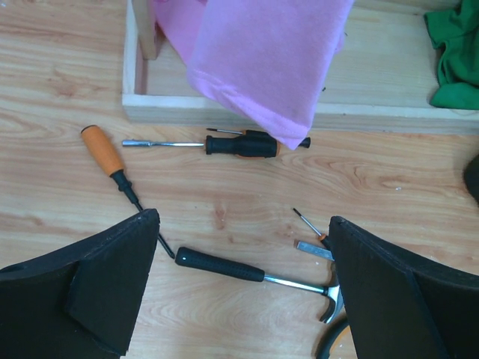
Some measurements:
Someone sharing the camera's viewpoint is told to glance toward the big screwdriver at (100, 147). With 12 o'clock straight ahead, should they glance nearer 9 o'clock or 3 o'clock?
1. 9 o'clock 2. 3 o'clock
1
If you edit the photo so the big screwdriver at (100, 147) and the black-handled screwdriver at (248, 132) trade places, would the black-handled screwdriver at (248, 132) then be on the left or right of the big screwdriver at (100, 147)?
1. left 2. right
1
